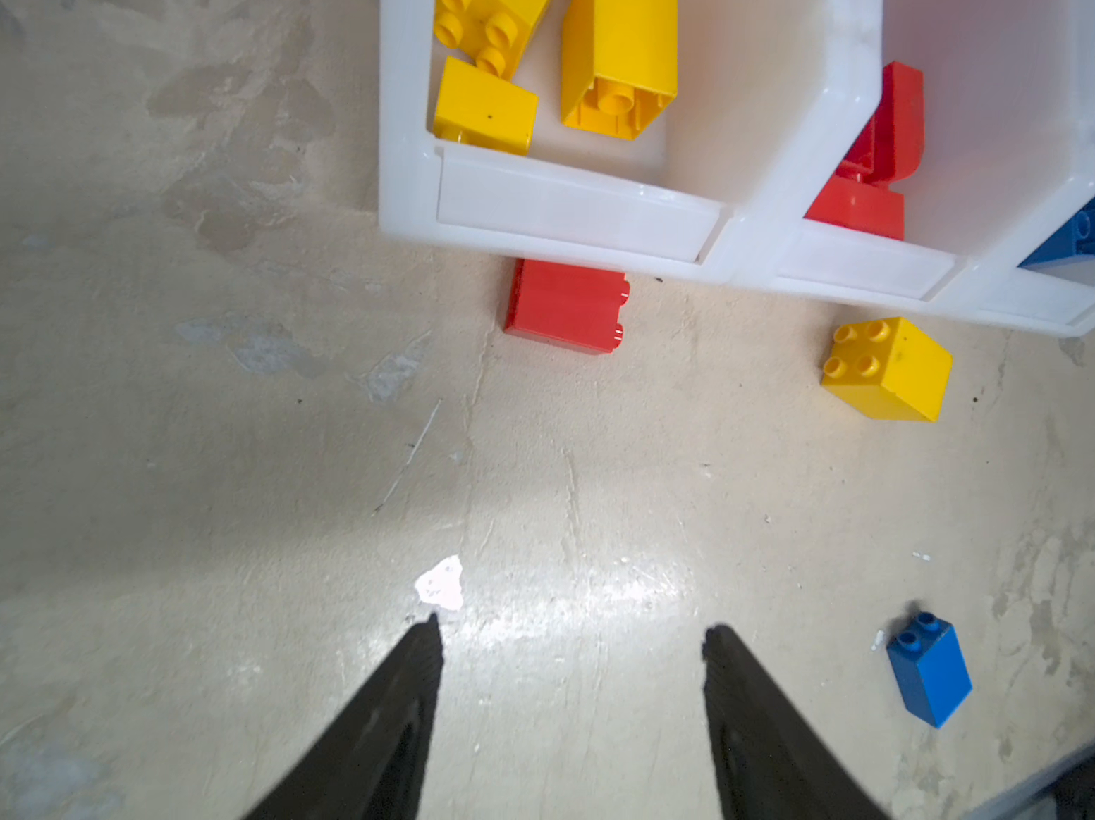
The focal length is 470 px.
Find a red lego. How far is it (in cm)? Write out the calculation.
Location: (566, 307)
Opposite edges: (510, 297), (619, 315)
Size in the image = sqrt((619 - 510)^2 + (315 - 297)^2) = 110 px
Real size ≈ 3.9 cm
Depth = focal length * real size / size in the image = 470 * 3.9 / 110 = 16.7 cm
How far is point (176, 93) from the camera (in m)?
0.139
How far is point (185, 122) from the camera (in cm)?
14.0
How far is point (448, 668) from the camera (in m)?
0.164
